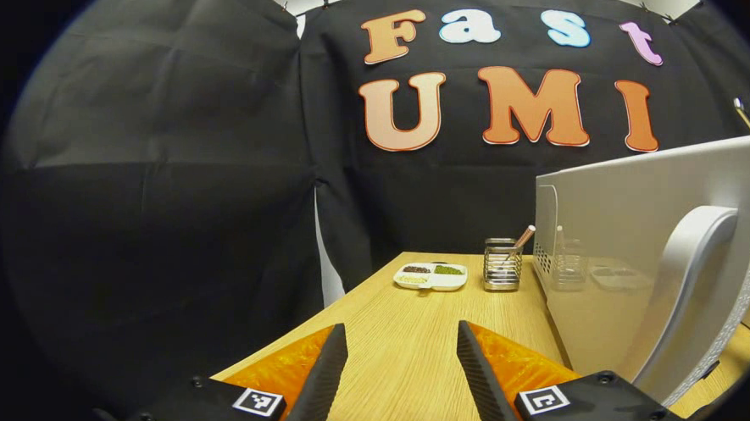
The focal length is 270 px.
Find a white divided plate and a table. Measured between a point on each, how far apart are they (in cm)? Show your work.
White divided plate: pixel (430, 275), depth ≈ 58.5 cm
Table: pixel (405, 378), depth ≈ 23.9 cm
Gap across the image ≈ 8.0 cm
Depth gap = 58.5 - 23.9 = 34.6 cm
Straight-line distance = √(gap across the image² + depth gap²) = √(8.0² + 34.6²) = 35.5 cm
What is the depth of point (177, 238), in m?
0.486
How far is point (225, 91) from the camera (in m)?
0.620
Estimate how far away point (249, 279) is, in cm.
69.6
